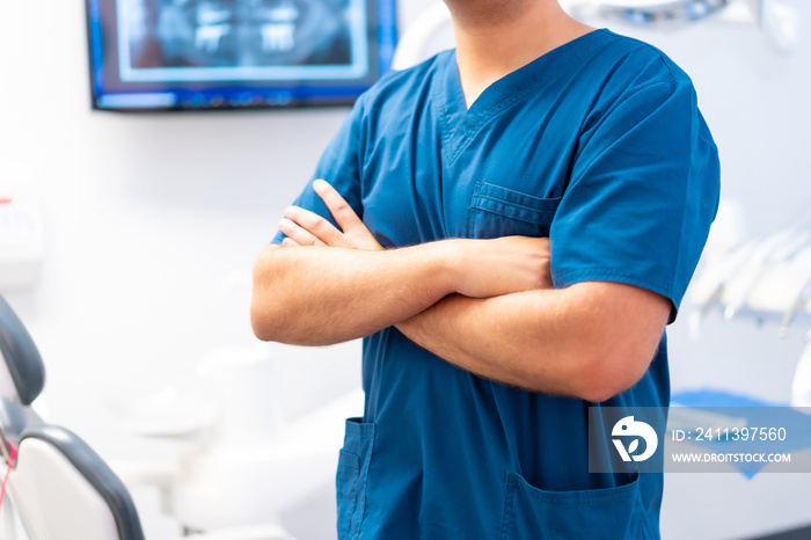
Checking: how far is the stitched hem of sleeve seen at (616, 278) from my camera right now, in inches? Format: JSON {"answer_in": 48.0}
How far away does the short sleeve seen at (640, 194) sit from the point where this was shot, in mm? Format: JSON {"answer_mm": 1235}
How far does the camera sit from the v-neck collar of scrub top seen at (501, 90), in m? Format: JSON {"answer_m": 1.373}
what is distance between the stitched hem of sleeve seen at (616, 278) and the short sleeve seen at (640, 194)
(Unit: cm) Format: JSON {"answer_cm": 9.2}
